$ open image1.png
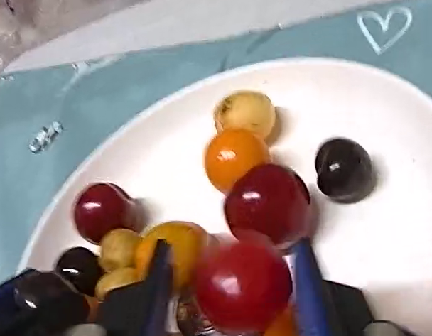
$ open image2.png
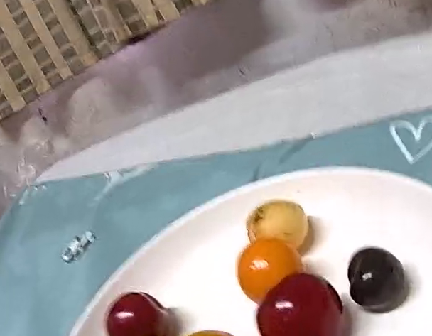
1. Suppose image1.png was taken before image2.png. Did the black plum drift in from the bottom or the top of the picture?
the top
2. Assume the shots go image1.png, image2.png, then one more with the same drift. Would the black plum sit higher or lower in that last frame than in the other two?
lower
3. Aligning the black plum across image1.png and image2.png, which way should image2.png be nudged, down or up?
up
